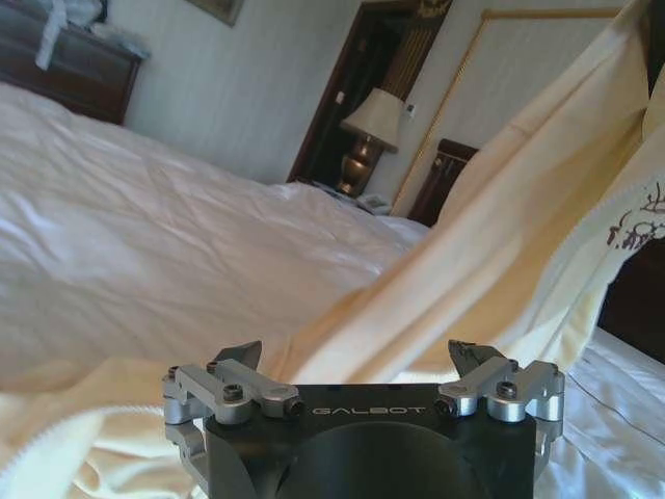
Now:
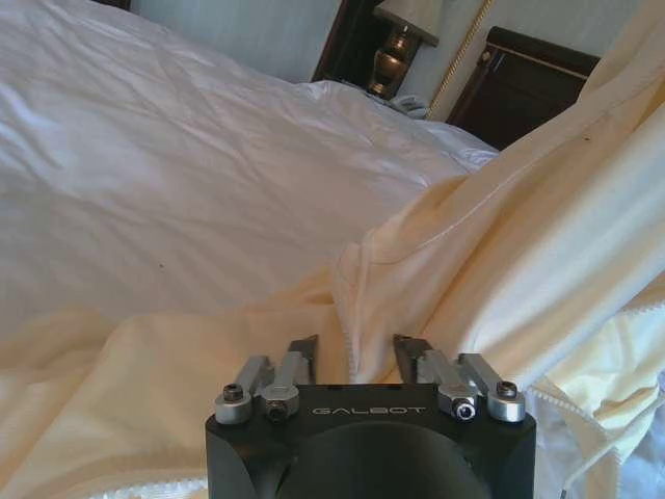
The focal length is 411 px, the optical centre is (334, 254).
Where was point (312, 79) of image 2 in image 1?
[286, 181]
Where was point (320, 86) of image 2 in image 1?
[290, 188]
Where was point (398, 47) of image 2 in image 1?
[363, 154]
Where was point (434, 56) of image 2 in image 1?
[395, 161]
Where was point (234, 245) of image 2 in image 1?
[199, 322]
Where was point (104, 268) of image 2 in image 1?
[91, 338]
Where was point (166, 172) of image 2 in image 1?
[146, 263]
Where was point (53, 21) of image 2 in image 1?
[59, 139]
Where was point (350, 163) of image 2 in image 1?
[310, 255]
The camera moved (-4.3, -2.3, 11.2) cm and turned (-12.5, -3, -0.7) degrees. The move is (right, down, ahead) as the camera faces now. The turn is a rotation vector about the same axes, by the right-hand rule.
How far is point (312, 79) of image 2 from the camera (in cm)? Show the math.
In image 1: (286, 181)
Lens distortion: small
Without the rotation = (286, 181) rotated by (12.5, 3, 0.7) degrees = (307, 83)
Parallax in x = 307 - 312 = -5 px, too small to triangulate
Depth by eye ~ 370.7 cm
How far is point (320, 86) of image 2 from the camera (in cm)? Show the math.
In image 1: (290, 188)
Lens distortion: small
Without the rotation = (290, 188) rotated by (12.5, 3, 0.7) degrees = (311, 91)
Parallax in x = 311 - 320 = -9 px, too small to triangulate
Depth by eye ~ 173.9 cm
